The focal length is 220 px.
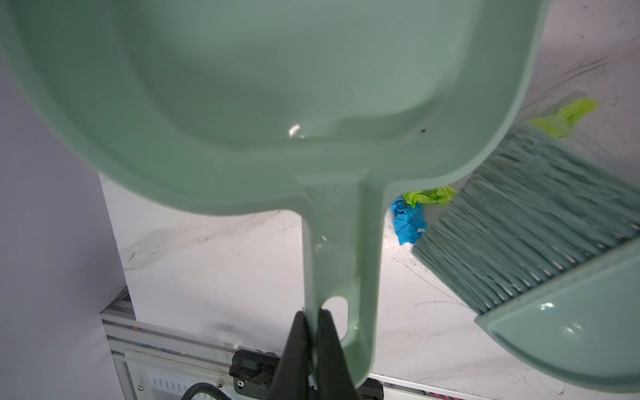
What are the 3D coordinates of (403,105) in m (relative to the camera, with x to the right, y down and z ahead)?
(0.039, -0.038, 0.098)

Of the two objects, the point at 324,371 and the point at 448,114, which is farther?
the point at 448,114

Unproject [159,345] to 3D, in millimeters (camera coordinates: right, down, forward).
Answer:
(-233, 209, 339)

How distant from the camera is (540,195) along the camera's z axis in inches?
4.46

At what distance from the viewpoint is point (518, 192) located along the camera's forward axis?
120 mm

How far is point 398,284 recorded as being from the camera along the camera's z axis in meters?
0.23

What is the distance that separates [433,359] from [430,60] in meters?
0.29

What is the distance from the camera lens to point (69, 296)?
0.979 feet

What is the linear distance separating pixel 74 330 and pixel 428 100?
484 mm

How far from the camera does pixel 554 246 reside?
113 mm

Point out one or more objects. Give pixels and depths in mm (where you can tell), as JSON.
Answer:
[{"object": "pale green plastic dustpan", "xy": [242, 87]}, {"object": "matching green bristle brush", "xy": [540, 222], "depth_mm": 116}, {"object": "white marbled desk", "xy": [207, 263], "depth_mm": 272}]

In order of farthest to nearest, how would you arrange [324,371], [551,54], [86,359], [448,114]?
1. [86,359]
2. [551,54]
3. [448,114]
4. [324,371]

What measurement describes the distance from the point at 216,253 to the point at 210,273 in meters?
0.03

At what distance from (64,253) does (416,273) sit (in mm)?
424

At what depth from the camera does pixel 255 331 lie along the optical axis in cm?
29.2

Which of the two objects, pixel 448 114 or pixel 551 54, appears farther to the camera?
pixel 551 54

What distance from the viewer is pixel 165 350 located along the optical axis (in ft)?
1.12

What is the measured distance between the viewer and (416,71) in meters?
0.10
